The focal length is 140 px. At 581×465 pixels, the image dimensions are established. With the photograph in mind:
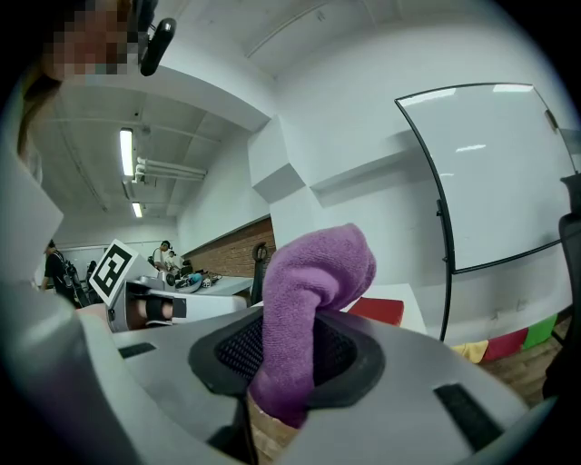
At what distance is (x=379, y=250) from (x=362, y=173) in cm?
53.5

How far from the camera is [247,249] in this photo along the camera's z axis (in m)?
1.728

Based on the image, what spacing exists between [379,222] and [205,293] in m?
1.637

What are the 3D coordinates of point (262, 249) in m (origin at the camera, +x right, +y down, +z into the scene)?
(-0.243, 0.113, 1.184)

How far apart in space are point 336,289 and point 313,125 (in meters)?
1.209

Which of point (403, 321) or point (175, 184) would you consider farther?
point (175, 184)

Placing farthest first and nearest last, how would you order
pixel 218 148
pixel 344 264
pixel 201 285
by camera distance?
pixel 218 148 > pixel 201 285 > pixel 344 264

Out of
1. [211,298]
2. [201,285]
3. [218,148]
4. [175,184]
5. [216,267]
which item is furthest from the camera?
[175,184]

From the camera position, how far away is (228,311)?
0.406 ft

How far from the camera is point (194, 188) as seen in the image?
2.763m

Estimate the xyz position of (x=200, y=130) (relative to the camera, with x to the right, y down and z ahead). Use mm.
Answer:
(-1420, -1669, 1605)

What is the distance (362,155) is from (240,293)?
1791mm

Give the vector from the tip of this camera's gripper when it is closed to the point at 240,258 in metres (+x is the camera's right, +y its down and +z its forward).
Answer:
(-0.702, 0.256, 1.744)

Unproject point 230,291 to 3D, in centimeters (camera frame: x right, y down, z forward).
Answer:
(-67.6, 61.1, 140.5)

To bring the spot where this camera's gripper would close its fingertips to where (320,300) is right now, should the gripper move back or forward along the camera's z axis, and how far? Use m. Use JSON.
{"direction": "back", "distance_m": 0.020}

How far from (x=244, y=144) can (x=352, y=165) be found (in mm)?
1427

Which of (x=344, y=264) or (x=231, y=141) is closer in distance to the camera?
(x=344, y=264)

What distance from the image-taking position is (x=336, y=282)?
8.9 centimetres

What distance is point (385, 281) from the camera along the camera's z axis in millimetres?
798

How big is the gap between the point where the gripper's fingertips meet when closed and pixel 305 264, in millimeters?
43

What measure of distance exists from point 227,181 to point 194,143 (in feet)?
3.677

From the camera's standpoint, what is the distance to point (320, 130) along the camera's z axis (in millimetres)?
864

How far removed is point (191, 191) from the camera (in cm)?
296.9

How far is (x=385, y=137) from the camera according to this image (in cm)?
61.4

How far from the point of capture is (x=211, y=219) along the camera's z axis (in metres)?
2.111

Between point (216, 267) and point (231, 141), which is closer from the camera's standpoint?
point (231, 141)

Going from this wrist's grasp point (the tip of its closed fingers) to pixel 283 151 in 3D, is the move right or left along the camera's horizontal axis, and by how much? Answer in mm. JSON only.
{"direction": "left", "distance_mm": 40}
